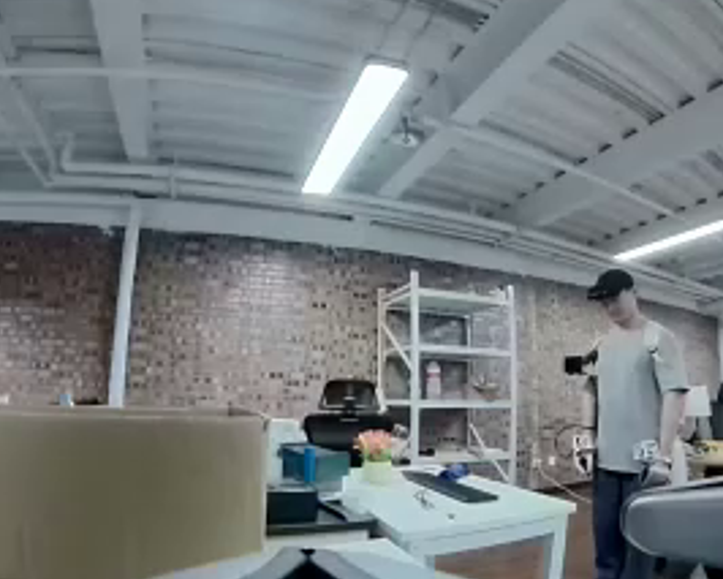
> What's the depth of the surface at (599, 229) in this frame in m?
4.66
> What's the depth of the surface at (131, 517) in this frame in m?
0.28
> What's the depth of the surface at (441, 72) in this frame in m?
2.41
> What's the depth of the surface at (623, 23) in this frame in m?
1.93
> What's the depth of the surface at (612, 126) in this frame in m?
2.83
> What's the depth of the surface at (678, 207) in this frame in m?
3.91
